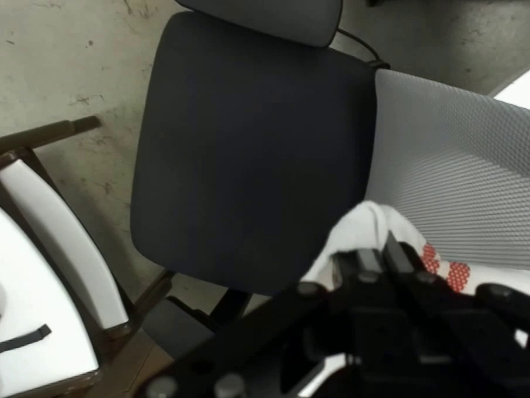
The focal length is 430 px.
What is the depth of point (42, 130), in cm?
109.5
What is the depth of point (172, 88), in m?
0.801
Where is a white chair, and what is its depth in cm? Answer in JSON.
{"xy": [28, 328], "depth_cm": 82.4}
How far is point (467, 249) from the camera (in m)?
0.402
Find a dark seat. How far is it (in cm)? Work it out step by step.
Location: (255, 147)
Endpoints: (141, 130), (364, 191)
Apparent size = sqrt((364 - 141)^2 + (191 - 130)^2) = 231 px
Real size: about 44.9 cm
Depth = focal length * real size / apparent size = 430 * 44.9 / 231 = 83.6 cm
